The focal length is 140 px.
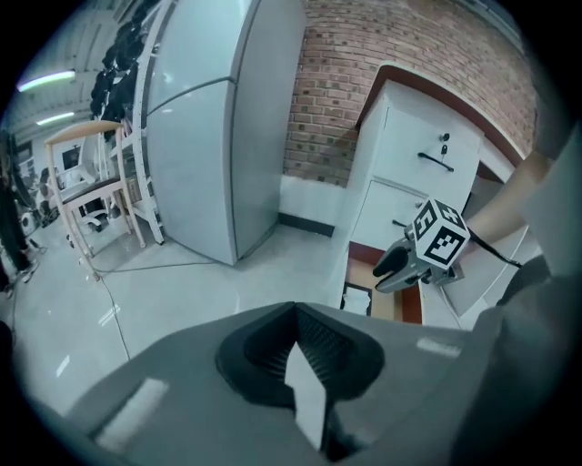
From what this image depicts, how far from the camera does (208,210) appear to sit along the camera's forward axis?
43.3 centimetres

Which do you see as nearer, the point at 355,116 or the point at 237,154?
the point at 237,154

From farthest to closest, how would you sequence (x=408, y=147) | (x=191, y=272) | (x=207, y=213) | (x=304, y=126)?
(x=304, y=126) > (x=191, y=272) > (x=207, y=213) > (x=408, y=147)

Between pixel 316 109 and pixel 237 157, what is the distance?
627 mm

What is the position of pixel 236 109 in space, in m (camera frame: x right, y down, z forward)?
(-0.164, -0.366, 0.308)

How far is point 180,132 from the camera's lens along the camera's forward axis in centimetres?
31.4

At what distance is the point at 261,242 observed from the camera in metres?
0.787

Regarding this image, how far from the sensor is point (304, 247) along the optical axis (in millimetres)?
812

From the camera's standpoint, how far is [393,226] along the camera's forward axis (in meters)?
0.331

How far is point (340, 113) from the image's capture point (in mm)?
615

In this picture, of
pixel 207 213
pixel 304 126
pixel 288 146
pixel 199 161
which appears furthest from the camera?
pixel 288 146

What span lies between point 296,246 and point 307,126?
0.737 meters

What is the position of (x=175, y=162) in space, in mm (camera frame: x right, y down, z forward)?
(-422, -256, 375)

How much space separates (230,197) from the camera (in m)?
0.428

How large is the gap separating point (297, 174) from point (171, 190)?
0.717m

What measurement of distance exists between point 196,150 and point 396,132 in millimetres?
544

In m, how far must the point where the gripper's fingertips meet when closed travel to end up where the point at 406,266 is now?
0.223

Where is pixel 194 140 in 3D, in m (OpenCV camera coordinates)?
(-0.302, -0.285, 0.320)

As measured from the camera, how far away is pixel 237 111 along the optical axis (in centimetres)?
31.4

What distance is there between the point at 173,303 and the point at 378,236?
74.1 cm

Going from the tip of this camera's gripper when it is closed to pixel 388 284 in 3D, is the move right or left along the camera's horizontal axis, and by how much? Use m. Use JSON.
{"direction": "right", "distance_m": 0.177}

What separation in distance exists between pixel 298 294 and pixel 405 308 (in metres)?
0.412

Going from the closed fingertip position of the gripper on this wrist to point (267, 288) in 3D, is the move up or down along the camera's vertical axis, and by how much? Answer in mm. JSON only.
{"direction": "down", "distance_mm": 172}

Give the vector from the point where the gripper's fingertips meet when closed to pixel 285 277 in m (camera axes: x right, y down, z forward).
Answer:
(-0.037, 0.146, 0.490)

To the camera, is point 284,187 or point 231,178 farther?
point 284,187

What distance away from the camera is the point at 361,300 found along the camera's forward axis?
0.394 meters
